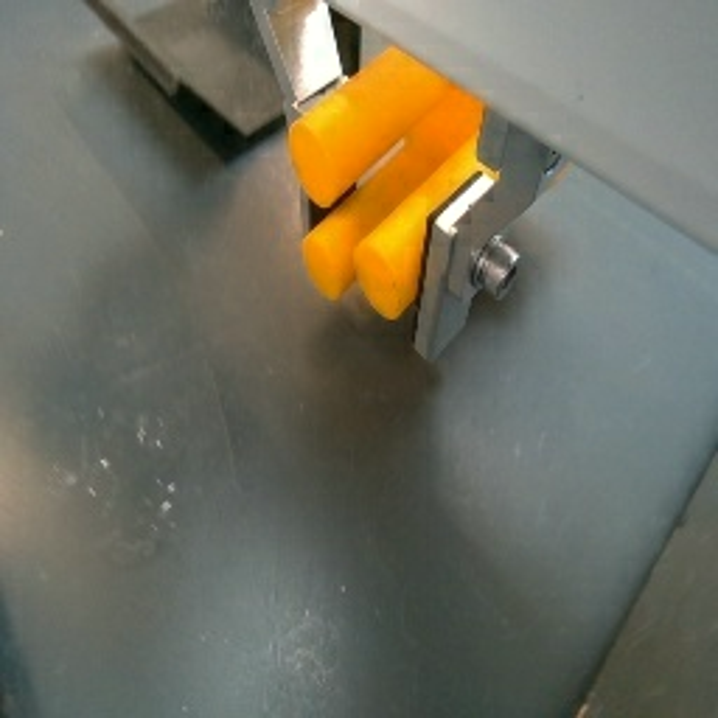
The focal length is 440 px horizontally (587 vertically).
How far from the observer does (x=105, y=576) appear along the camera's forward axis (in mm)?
126

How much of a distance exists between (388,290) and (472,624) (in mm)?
73

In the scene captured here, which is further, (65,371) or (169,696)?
(65,371)

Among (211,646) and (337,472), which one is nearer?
(211,646)

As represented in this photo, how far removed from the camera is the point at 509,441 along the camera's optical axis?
146mm

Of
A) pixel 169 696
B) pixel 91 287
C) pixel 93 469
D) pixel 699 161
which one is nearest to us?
pixel 699 161

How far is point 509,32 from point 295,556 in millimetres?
110

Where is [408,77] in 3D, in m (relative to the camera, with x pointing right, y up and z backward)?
(0.017, 0.062, -0.126)

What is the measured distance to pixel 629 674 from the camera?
0.10 meters

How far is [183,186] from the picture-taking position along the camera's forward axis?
0.666 ft

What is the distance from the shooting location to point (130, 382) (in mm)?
155

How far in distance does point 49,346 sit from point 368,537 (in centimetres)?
12.9

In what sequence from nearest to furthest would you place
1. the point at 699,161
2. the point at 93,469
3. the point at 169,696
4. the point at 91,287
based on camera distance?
the point at 699,161 → the point at 169,696 → the point at 93,469 → the point at 91,287

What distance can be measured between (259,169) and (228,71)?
0.195 feet

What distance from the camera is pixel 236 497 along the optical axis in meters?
0.14

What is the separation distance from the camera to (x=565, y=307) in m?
0.17

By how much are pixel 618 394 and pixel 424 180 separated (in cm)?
9.1

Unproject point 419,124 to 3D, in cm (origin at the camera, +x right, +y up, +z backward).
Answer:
(2.1, 5.5, -13.5)

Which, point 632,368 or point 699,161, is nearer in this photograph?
point 699,161

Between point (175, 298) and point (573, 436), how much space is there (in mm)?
151

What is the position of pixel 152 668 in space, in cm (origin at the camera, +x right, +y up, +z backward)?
(-5.2, -6.1, -11.5)

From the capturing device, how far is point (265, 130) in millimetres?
222

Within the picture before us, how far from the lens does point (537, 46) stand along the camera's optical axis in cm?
6.2
